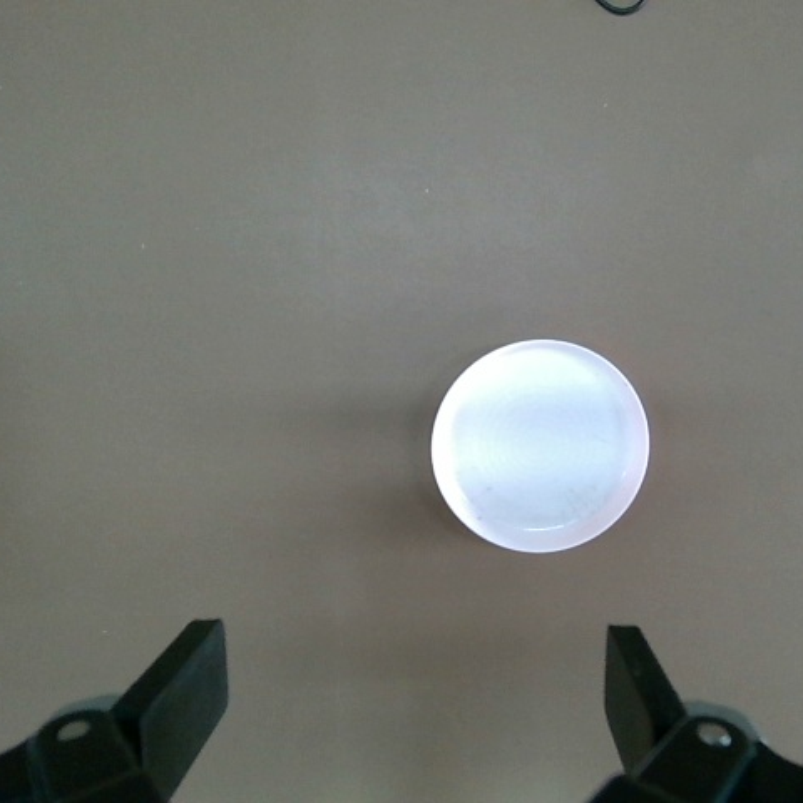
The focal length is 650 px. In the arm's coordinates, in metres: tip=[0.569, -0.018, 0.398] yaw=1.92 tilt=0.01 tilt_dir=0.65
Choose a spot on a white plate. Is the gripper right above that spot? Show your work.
White plate: pixel (539, 445)
Spot straight below the gripper: (445, 416)
Error right in the picture ≈ 0.081 m
Error up in the picture ≈ -0.029 m
Picture right, in the arm's axes = (cos(yaw), sin(yaw)) = (cos(1.92), sin(1.92)) = (-0.342, 0.940)
Picture up, in the arm's axes = (-sin(yaw), cos(yaw)) = (-0.940, -0.342)
Move = error right × picture right + error up × picture up = 0.081 × (-0.342, 0.940) + (-0.029) × (-0.940, -0.342) = (0.000, 0.086) m
Goal = tip + move = (0.569, -0.018) + (0.000, 0.086) = (0.569, 0.068) m
Length of the move = √(0.000² + 0.086²) = 0.086 m
Lined up (within 0.02 m)? 0.086 ≥ 0.02, so no
